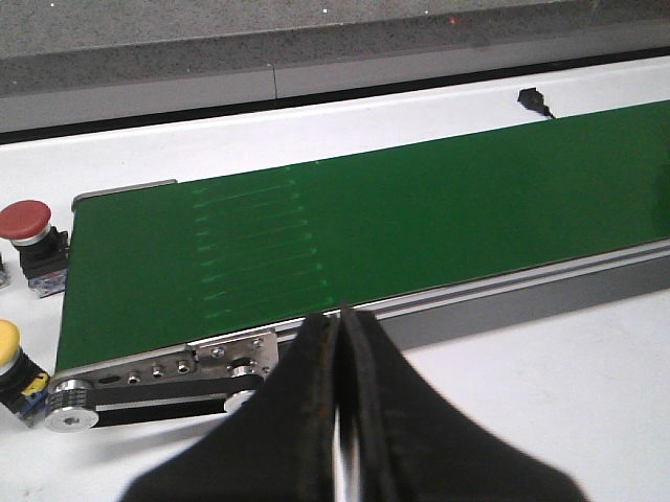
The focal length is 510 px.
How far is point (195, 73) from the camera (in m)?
0.546
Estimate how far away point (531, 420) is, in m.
0.348
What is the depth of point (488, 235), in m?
0.371
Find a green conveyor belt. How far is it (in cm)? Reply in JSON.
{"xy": [182, 261], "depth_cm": 35.6}
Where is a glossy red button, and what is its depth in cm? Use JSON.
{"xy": [24, 219], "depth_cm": 37.6}
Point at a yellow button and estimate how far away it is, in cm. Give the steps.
Pixel: (10, 337)
Endpoints: (9, 322), (9, 361)
Size in the image = 361 − 322 = 39 px
Physical size ≈ 2.4 cm
Depth = focal length × physical size / size in the image = 510 × 2.4 / 39 = 31.4 cm
